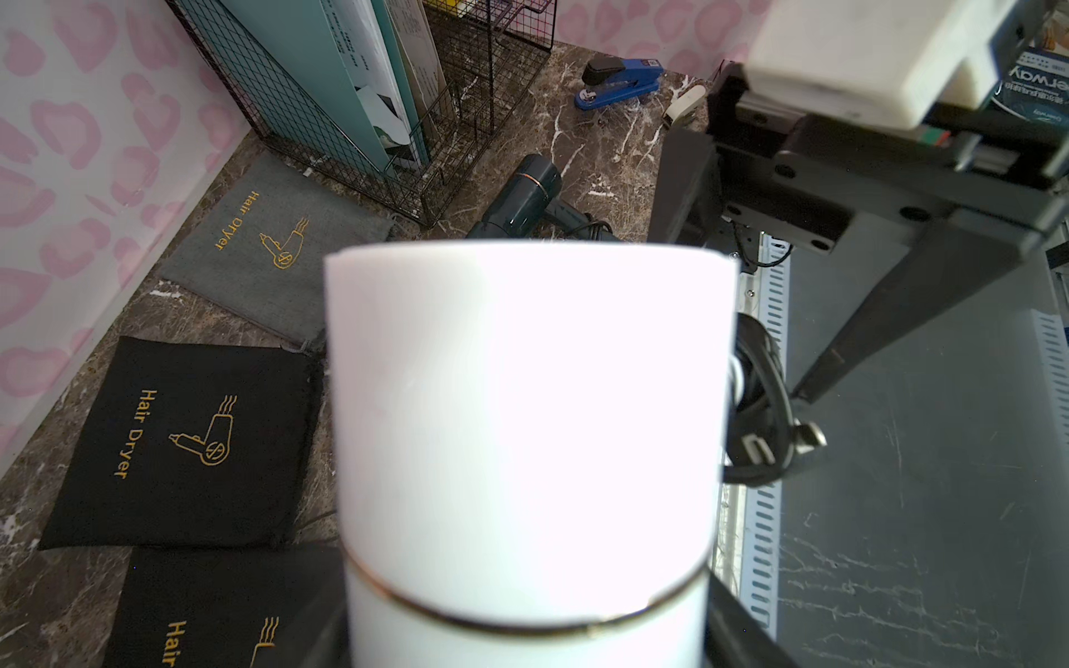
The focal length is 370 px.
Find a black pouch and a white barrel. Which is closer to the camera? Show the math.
Black pouch: pixel (195, 441), depth: about 41.7 cm
White barrel: pixel (529, 365), depth: about 5.1 cm
Compare the depths: 5.1 < 41.7
Answer: white barrel
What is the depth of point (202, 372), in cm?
43.9
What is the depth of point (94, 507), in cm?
38.9
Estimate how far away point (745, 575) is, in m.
0.081
